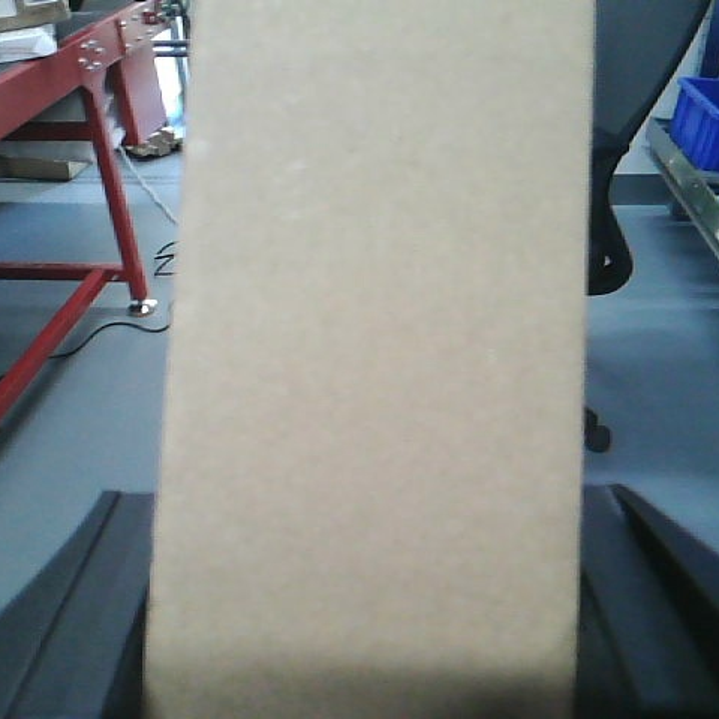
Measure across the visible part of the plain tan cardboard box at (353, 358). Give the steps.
Real span ~ 4.4 cm
Endpoints: (172, 354), (580, 365)
Span in pixels = sqrt((580 - 172)**2 + (365 - 354)**2) = 408 px
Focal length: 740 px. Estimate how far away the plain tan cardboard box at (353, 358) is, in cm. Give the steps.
Distance from the camera = focal length * real span / span in pixels = 740 * 4.4 / 408 = 8.0 cm
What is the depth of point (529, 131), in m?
0.083
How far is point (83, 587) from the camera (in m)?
0.085
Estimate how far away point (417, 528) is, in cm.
7.6
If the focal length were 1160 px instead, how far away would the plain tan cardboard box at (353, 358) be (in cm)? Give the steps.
Distance from the camera = focal length * real span / span in pixels = 1160 * 4.4 / 408 = 12.5 cm
